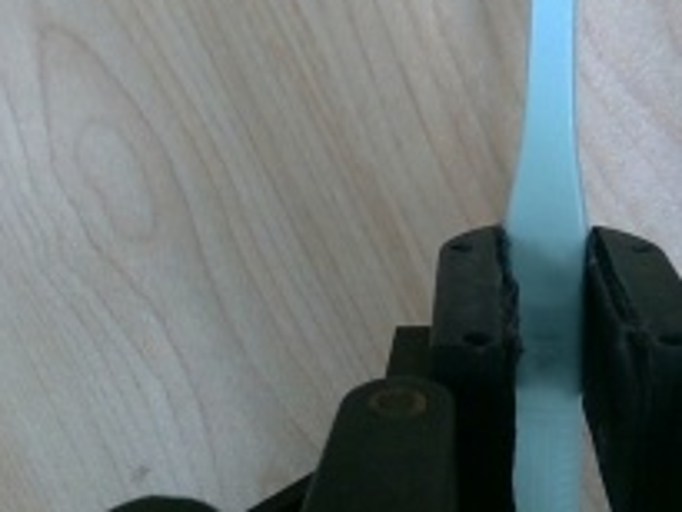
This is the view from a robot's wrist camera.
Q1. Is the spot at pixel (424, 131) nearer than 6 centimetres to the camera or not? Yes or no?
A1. No

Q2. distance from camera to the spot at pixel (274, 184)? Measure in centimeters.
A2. About 14.3 centimetres

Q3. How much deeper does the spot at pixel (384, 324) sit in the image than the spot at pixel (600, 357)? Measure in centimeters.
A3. About 5.5 centimetres

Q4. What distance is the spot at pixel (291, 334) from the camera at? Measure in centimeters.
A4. About 14.6 centimetres

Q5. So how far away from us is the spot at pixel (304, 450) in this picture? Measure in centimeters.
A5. About 14.8 centimetres

